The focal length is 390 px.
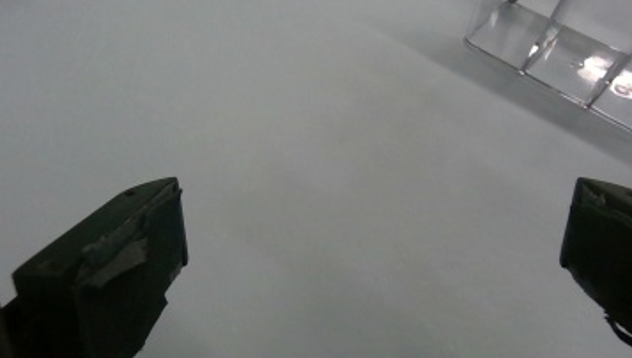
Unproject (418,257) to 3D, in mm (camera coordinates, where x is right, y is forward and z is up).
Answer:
(48, 178, -37)

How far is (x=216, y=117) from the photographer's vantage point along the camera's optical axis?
0.738ft

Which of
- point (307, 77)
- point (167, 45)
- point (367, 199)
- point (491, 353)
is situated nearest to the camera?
point (491, 353)

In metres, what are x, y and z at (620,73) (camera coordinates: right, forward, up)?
(0.163, 0.195, 0.056)

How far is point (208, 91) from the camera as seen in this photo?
0.235m

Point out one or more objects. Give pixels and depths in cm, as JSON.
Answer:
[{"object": "container", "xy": [581, 59], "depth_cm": 20.1}]

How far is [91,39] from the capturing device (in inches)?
10.38

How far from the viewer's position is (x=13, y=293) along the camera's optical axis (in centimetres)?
18.3

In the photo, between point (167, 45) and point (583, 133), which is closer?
point (583, 133)

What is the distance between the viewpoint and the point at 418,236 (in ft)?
0.599

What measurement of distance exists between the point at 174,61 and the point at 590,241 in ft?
0.799

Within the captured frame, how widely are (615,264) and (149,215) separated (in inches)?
3.57

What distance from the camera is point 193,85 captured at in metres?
0.238

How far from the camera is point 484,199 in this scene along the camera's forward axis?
190 mm

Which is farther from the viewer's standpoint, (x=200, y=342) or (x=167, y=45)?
(x=167, y=45)

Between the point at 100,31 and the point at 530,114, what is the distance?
283 mm

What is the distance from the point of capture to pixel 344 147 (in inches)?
8.24

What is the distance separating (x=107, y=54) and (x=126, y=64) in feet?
0.061
